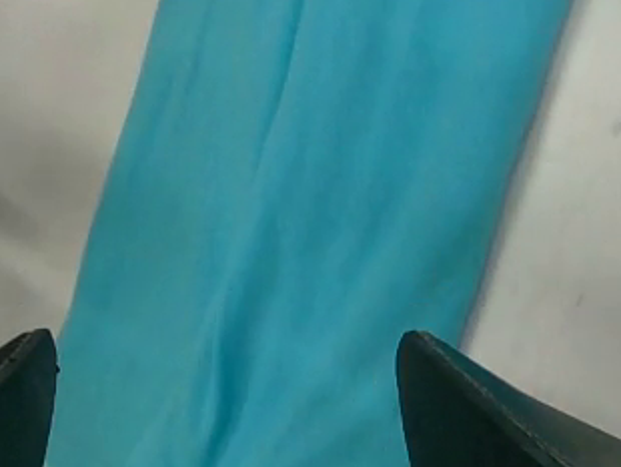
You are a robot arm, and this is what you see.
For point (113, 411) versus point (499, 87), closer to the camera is point (499, 87).
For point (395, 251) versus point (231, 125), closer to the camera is point (395, 251).
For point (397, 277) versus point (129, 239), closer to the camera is point (397, 277).
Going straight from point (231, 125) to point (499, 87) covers 10.5 centimetres.
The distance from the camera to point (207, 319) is 29.0 centimetres.
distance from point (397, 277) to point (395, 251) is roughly 0.8 centimetres
